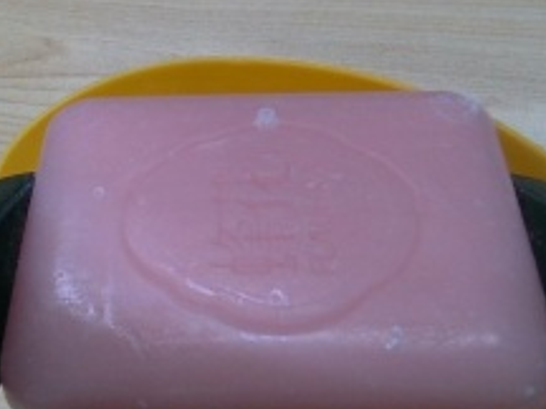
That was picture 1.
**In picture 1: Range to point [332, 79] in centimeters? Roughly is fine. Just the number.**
10

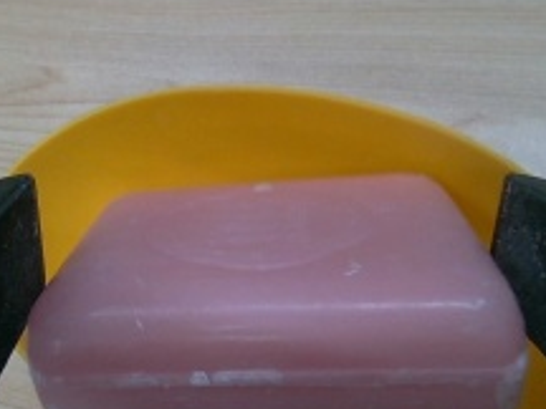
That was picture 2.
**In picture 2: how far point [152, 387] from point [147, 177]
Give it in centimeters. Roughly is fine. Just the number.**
7

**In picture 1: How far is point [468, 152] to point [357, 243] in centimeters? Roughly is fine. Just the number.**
2

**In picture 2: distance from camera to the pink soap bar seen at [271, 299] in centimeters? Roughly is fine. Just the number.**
8

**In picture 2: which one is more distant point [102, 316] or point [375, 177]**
point [375, 177]

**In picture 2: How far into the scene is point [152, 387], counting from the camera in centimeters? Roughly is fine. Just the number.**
7

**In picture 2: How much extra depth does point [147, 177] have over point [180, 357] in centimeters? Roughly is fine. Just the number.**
6

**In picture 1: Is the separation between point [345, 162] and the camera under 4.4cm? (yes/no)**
No.

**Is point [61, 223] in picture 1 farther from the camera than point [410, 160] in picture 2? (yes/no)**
No.

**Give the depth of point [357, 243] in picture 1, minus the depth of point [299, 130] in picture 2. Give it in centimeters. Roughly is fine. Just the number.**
-4

